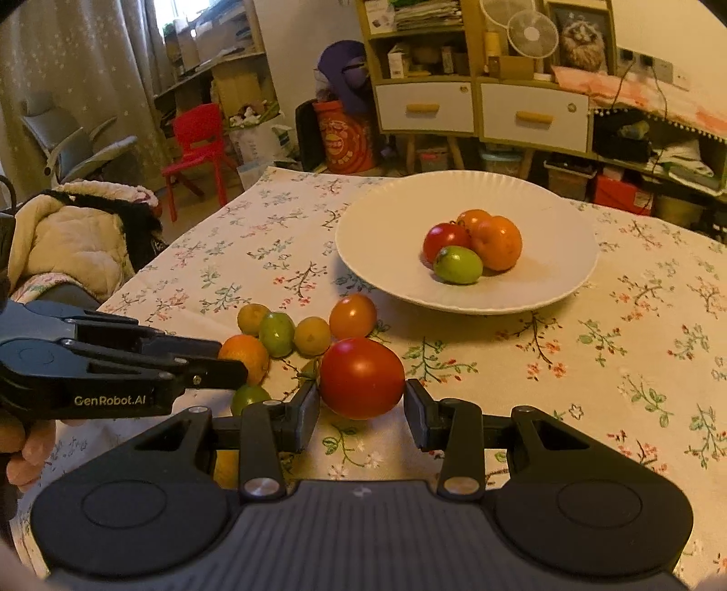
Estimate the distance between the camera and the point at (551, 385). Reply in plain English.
Measured from the camera, the point at (551, 385) is 6.8 inches away.
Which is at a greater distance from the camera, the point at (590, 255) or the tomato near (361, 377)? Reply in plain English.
Looking at the point at (590, 255) and the tomato near (361, 377), the one further back is the point at (590, 255).
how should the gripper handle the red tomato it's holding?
hold it with a gentle, steady grip so it doesn't get squashed or slip out.
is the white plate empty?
no, there are a few small red, orange and green fruits on it.
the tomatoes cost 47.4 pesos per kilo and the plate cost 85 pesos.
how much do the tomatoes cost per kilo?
47.4 pesos
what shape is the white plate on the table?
the white plate is round.
